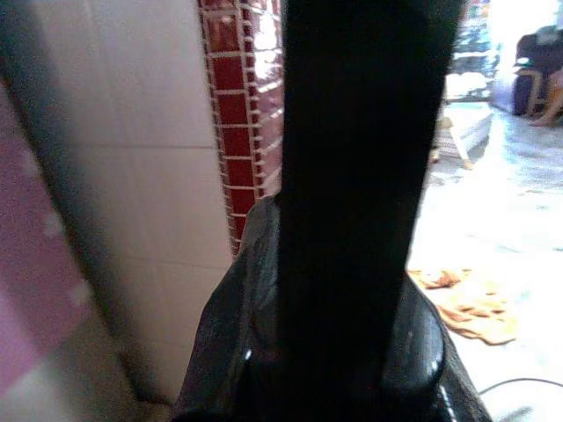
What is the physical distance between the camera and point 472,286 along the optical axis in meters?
1.21

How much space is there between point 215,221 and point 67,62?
0.35 m

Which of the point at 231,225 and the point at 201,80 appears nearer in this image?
the point at 201,80

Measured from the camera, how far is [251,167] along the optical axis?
21.77 inches

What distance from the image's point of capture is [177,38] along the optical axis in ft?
1.65

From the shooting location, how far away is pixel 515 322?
3.642ft

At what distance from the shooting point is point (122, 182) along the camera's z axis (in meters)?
0.66

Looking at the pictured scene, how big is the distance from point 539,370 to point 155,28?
47.78 inches

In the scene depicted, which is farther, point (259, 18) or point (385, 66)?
point (259, 18)

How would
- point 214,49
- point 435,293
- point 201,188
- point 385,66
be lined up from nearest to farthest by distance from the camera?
point 385,66 → point 214,49 → point 201,188 → point 435,293

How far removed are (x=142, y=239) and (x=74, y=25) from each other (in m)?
0.38

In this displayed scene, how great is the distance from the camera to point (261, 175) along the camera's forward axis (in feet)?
1.84

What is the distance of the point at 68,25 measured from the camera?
0.55m

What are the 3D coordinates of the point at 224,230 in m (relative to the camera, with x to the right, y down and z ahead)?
(-0.099, 0.036, 0.628)

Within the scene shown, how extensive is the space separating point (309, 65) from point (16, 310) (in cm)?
63.0

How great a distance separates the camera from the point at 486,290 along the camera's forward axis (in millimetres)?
1194

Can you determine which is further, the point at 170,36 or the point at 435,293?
the point at 435,293

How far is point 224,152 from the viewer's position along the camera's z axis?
555 millimetres

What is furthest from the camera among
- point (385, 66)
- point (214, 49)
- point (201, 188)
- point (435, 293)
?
point (435, 293)

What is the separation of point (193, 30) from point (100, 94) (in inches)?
8.26

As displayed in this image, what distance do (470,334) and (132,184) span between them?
3.413 feet

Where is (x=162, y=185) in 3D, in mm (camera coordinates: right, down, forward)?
(-210, -43, 632)

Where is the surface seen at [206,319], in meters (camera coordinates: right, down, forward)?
(-0.014, 0.020, 0.065)
